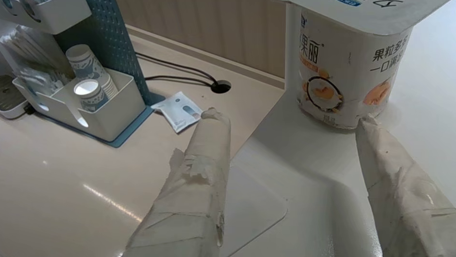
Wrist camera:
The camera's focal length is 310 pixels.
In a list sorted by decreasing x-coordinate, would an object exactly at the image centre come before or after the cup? before
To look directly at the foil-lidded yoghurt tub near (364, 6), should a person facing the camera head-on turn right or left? left
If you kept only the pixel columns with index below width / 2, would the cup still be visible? yes
